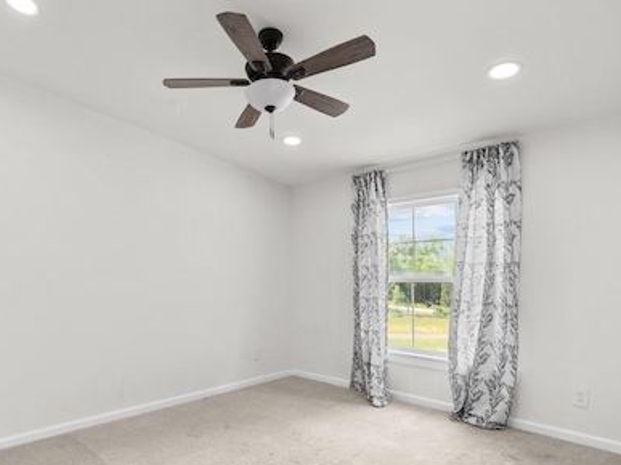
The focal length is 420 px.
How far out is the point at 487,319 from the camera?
346cm

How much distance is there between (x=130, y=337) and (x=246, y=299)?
1.39 m

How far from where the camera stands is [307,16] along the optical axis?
2.12m

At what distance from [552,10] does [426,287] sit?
2.55 meters

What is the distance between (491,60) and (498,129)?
1.03 m

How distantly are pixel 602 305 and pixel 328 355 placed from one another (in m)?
2.52

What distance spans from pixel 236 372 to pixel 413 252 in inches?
85.8

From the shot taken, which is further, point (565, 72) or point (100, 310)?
point (100, 310)

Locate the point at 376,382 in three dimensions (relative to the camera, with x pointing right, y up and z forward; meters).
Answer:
(0.60, -1.43, 3.90)

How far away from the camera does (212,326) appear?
3.99 metres

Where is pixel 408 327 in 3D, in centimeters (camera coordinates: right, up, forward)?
(94, -97, 419)

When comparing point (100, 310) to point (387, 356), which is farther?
point (387, 356)

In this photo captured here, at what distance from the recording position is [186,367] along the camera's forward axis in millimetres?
3694

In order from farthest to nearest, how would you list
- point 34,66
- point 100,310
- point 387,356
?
point 387,356
point 100,310
point 34,66

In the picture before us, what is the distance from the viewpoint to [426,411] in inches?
145

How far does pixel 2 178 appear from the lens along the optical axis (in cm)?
265

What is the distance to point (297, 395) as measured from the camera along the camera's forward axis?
13.2 feet

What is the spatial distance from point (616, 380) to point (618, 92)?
6.16 ft

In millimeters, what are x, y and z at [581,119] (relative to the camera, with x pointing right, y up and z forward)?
(1892, 778, 3271)

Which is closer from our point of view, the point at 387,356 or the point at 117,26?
the point at 117,26

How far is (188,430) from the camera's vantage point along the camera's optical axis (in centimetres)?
296

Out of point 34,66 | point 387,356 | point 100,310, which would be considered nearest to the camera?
point 34,66

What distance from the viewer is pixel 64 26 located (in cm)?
223
